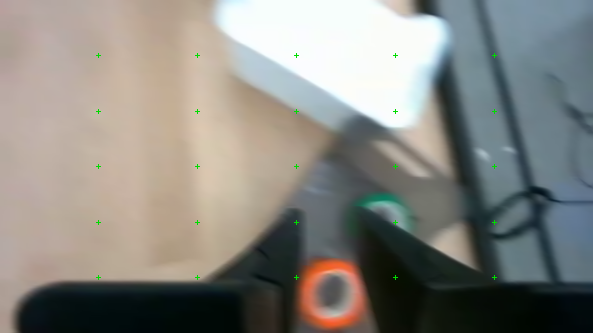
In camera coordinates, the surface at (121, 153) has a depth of 282 millimetres.
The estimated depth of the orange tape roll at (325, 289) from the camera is 284 millimetres.
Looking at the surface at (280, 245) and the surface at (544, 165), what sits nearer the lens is the surface at (280, 245).
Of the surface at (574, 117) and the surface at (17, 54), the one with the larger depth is the surface at (574, 117).
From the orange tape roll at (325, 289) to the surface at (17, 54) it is 362 millimetres.
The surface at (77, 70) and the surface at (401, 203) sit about 348 millimetres from each other.
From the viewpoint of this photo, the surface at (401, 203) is 313 millimetres away.
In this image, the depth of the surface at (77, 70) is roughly 285 millimetres.
